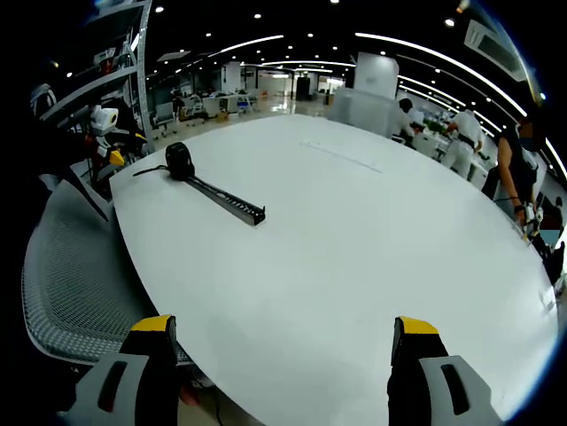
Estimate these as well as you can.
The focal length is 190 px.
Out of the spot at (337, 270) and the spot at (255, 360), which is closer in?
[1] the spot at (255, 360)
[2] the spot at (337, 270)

[1]

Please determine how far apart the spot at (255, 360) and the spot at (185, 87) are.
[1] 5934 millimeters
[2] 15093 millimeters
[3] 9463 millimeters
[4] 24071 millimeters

[1]

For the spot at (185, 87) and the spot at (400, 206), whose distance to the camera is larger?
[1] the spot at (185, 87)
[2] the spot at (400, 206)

[1]

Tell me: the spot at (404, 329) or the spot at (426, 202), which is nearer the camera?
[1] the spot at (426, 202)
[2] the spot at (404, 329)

[2]

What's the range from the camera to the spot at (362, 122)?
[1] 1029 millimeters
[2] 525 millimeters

[1]

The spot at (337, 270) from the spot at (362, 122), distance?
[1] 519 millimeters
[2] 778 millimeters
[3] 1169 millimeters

[3]

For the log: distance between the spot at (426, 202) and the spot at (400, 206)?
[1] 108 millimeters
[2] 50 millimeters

[1]

